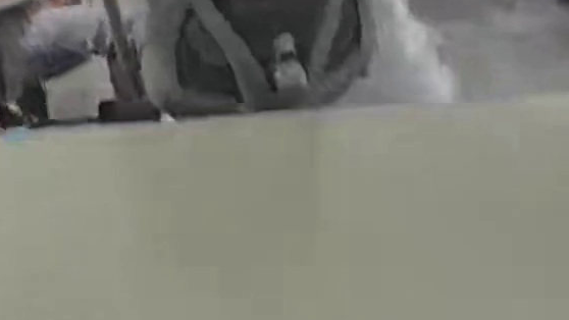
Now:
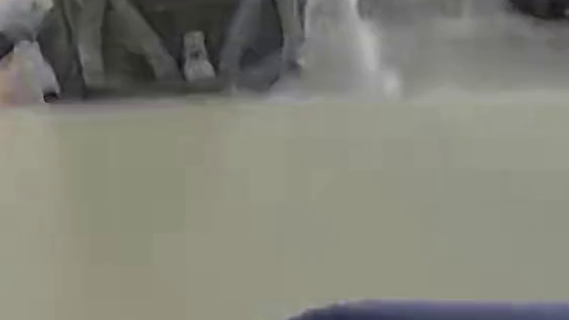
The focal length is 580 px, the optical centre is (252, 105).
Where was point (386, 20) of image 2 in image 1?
[439, 18]
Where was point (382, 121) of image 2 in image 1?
[472, 128]
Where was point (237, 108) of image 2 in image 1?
[314, 118]
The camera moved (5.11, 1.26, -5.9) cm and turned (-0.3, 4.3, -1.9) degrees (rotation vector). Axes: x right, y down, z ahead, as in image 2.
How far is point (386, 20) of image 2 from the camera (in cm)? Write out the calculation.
Match in image 1: (439, 18)
Lens distortion: too large to triangulate
Depth: about 284.5 cm
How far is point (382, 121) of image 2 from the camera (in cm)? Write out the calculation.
Match in image 1: (472, 128)
Lens distortion: too large to triangulate
Depth: about 85.4 cm
